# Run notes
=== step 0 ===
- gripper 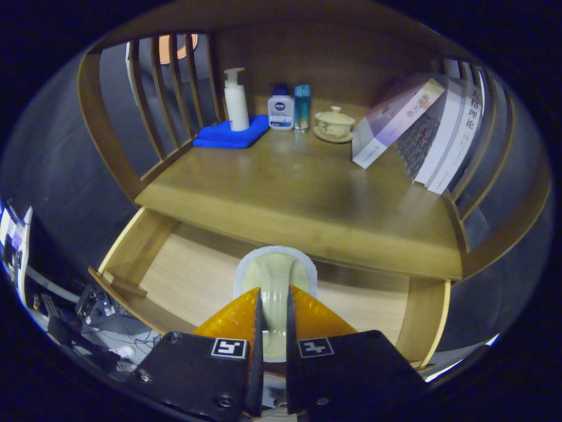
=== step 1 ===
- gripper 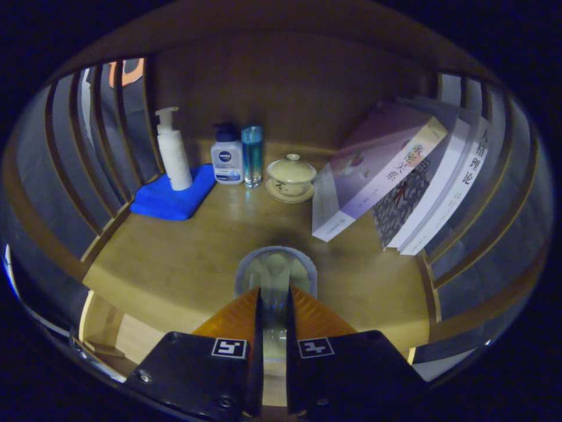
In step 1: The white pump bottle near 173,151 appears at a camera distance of 271mm.
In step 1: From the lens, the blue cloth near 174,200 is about 291mm away.
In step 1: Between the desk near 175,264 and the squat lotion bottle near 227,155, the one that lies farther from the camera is the squat lotion bottle.
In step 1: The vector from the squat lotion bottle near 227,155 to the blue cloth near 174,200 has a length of 130mm.
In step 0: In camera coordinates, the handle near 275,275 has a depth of 143mm.
